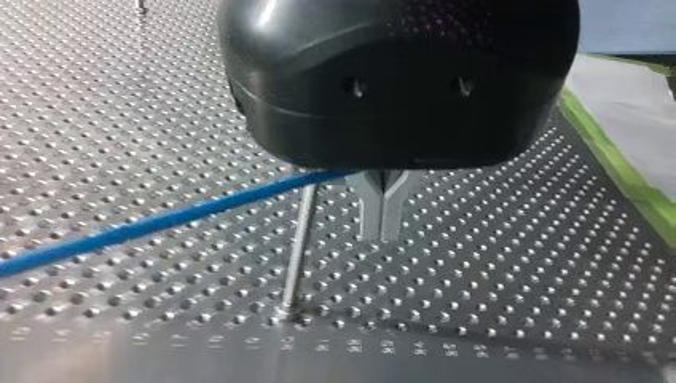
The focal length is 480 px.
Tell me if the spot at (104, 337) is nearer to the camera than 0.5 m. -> Yep
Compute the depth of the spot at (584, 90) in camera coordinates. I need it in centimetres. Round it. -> Around 71 cm
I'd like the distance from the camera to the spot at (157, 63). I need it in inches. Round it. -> Around 21 in
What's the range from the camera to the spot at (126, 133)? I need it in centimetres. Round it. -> Around 42 cm
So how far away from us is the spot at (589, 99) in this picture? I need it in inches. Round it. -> Around 27 in
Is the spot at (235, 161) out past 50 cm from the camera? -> Nope
